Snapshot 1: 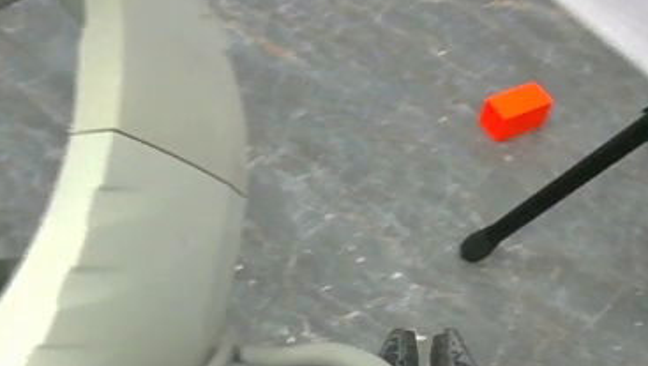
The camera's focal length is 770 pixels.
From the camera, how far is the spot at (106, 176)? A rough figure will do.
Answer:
Approx. 0.14m.
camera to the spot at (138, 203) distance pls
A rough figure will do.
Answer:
Approx. 0.14m.
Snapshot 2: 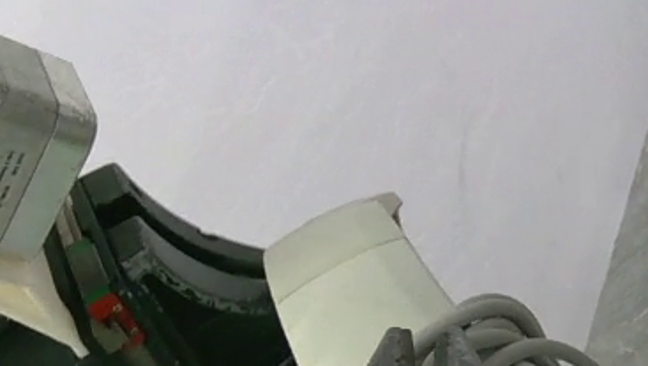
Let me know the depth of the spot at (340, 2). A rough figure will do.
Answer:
Approx. 0.77m.
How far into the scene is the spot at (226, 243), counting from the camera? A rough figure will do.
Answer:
Approx. 0.28m.
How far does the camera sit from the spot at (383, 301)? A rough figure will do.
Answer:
Approx. 0.19m.
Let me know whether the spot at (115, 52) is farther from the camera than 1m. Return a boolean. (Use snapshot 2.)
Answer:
False
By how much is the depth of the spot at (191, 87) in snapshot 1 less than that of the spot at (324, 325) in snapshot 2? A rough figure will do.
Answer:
0.03m.
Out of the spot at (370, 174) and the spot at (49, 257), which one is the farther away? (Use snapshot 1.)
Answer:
The spot at (370, 174).
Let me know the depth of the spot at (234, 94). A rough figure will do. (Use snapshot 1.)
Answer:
Approx. 0.17m.
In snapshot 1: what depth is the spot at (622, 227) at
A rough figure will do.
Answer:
Approx. 0.54m.
